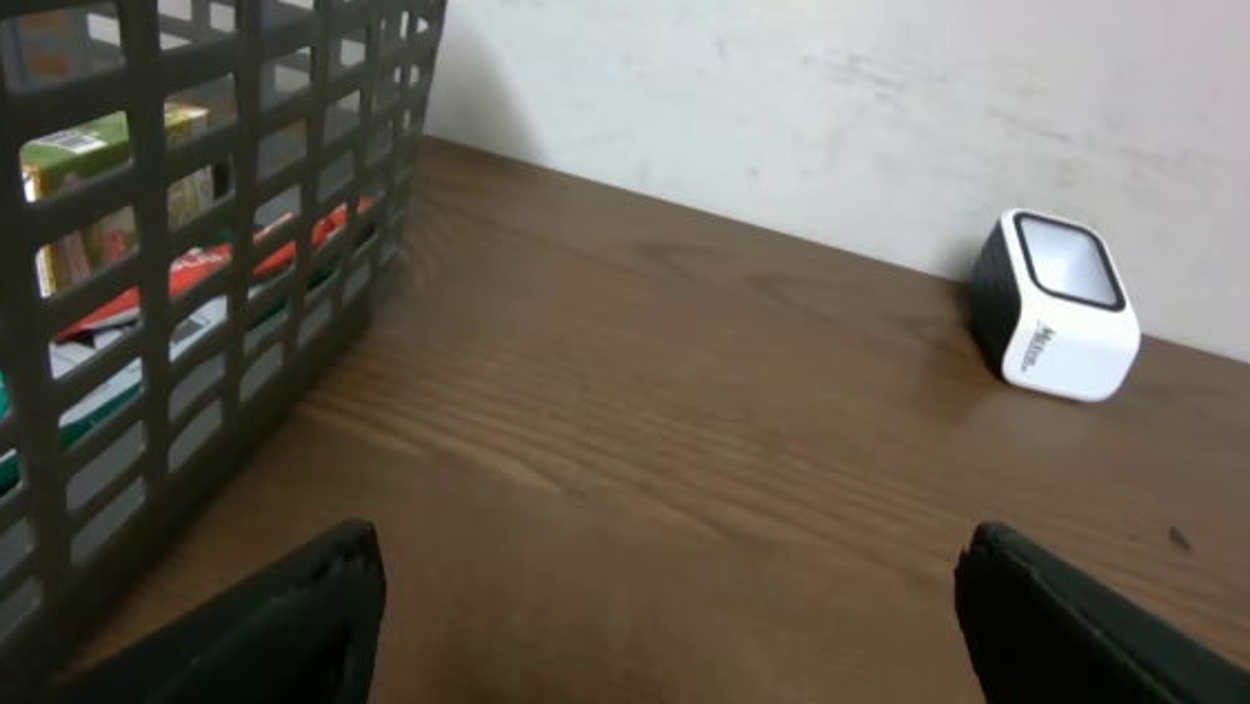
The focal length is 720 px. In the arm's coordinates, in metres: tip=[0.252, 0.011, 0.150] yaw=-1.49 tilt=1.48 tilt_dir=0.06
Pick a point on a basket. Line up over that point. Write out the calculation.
Basket: at (169, 256)
Going straight down, the gripper lands: below the image
Offset right in the image ≈ -0.122 m
Offset up in the image ≈ 0.100 m
Image right, in the arm's axes = (cos(yaw), sin(yaw)) = (cos(-1.49), sin(-1.49)) = (0.081, -0.997)
Image up, in the arm's axes = (-sin(yaw), cos(yaw)) = (0.997, 0.081)
Move = offset right × image right + offset up × image up = -0.122 × (0.081, -0.997) + 0.100 × (0.997, 0.081) = (0.090, 0.130) m
Target = tip + move = (0.252, 0.011) + (0.090, 0.130) = (0.342, 0.141) m
Distance to move = √(0.090² + 0.130²) = 0.158 m
Lined up to begin with (within 0.02 m)? 0.158 ≥ 0.02, so no
